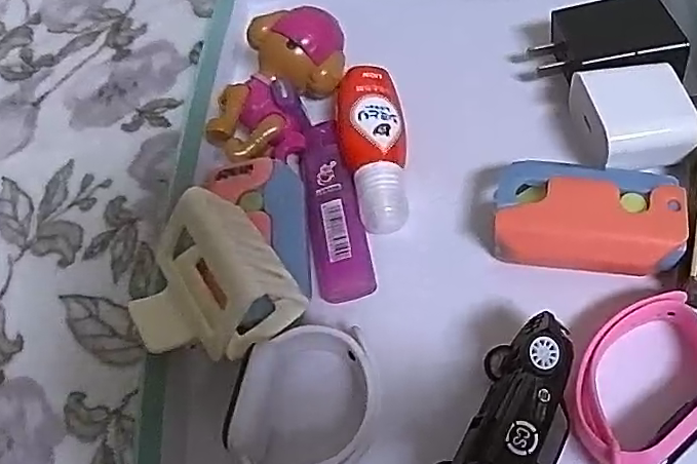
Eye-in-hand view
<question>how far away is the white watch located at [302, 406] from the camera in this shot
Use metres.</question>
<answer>Approximately 0.218 metres</answer>
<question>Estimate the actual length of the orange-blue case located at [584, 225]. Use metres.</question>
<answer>Approximately 0.070 metres</answer>
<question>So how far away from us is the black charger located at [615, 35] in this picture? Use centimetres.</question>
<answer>Approximately 24.2 centimetres</answer>
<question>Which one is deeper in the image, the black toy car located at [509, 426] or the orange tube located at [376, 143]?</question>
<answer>The orange tube</answer>
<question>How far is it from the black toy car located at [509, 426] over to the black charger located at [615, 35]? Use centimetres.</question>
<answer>Approximately 17.0 centimetres</answer>
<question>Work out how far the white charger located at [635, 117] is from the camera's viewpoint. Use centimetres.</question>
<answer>Approximately 22.2 centimetres</answer>
